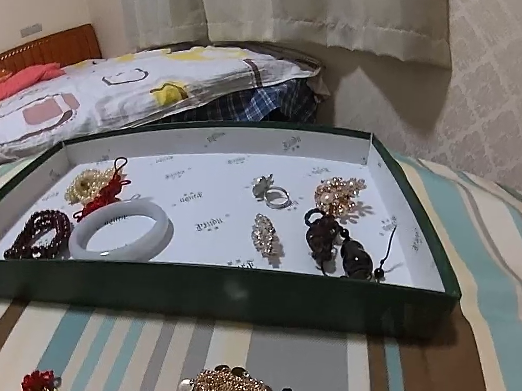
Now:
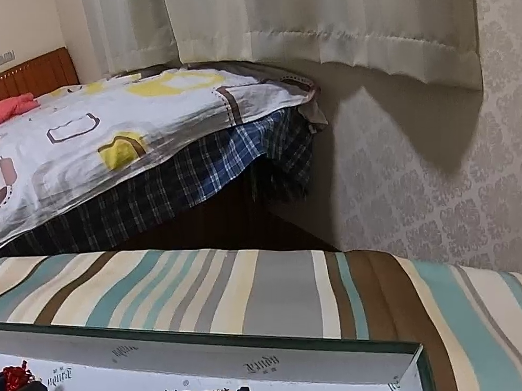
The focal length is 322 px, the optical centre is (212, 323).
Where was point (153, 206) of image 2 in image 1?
hidden
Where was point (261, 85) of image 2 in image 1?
[278, 60]
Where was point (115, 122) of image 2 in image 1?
[162, 75]
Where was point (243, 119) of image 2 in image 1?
[263, 83]
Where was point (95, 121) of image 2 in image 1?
[144, 73]
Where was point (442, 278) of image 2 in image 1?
[399, 156]
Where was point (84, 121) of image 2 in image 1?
[134, 73]
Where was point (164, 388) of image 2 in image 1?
[235, 157]
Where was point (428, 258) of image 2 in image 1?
hidden
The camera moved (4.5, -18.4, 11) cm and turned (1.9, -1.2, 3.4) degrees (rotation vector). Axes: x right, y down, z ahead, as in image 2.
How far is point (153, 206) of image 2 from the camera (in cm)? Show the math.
In image 1: hidden, so can't triangulate
Depth by eye ≈ 59.2 cm
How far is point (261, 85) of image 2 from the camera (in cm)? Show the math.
In image 1: (278, 60)
Lens distortion: too large to triangulate
Depth by eye ≈ 55.7 cm
